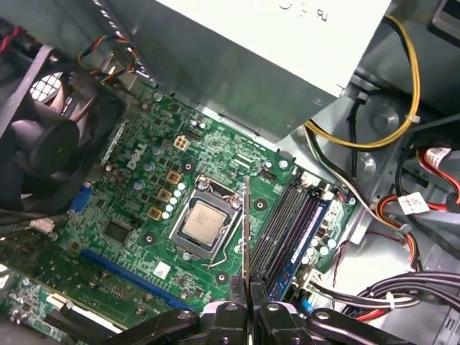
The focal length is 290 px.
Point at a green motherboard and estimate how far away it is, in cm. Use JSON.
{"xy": [152, 246], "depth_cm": 26.1}
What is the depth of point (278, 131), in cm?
22.8
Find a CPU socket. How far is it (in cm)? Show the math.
Location: (211, 212)
Edges: (191, 254), (223, 186)
Size in pixels = √((223 - 191)² + (254 - 186)²) = 75 px
True size ≈ 6.7 cm
Distance from the camera = focal length × true size / size in pixels = 290 × 6.7 / 75 = 25.9 cm
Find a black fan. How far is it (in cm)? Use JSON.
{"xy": [53, 138], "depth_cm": 15.5}
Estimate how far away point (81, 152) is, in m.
0.20
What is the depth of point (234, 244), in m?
0.26
